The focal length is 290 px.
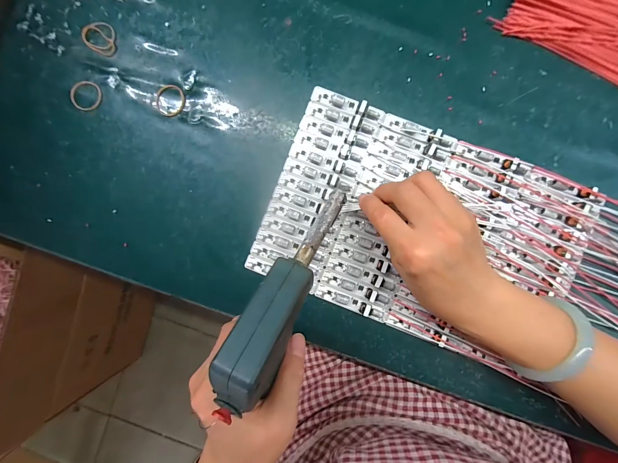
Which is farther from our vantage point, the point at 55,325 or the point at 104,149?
the point at 55,325

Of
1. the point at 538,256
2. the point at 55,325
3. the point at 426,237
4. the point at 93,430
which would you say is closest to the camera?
the point at 426,237

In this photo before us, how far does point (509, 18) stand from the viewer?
27.4cm

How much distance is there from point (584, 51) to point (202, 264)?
1.380 ft

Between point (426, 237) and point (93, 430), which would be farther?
point (93, 430)

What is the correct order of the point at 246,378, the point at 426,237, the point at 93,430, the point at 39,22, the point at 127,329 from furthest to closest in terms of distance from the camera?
the point at 93,430 → the point at 127,329 → the point at 39,22 → the point at 426,237 → the point at 246,378

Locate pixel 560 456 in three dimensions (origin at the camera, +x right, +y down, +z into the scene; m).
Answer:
(0.304, 0.272, 0.351)

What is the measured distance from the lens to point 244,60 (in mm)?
294

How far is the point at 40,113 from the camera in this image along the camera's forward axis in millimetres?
304

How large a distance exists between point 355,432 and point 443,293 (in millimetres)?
206

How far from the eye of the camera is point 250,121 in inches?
11.55

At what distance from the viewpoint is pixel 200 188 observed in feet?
0.981

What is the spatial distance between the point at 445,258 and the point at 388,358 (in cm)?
14.0

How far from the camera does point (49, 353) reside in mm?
672

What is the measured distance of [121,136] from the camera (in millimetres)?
302

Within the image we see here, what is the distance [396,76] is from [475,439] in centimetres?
39.0

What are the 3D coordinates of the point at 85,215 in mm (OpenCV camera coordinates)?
(-234, -17, 304)

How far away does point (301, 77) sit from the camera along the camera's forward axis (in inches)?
11.39

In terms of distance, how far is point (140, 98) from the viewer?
0.974 feet

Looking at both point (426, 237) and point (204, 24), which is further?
point (204, 24)

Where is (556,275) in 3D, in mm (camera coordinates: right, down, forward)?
(229, 40, 269)

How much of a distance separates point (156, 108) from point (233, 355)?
26.5 centimetres

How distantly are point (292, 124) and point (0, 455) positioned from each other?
3.098 feet
